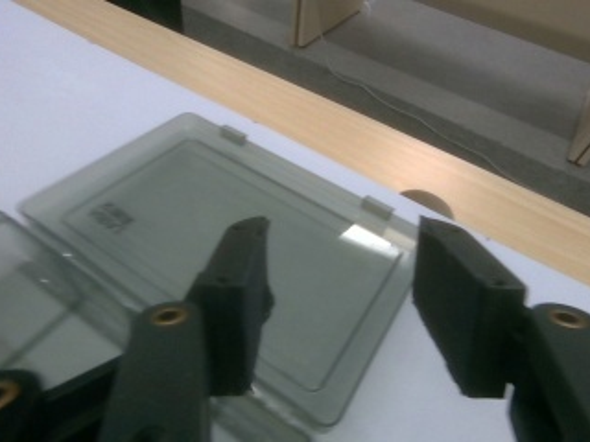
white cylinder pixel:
White cylinder not found
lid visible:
YES
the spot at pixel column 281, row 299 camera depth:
234 millimetres
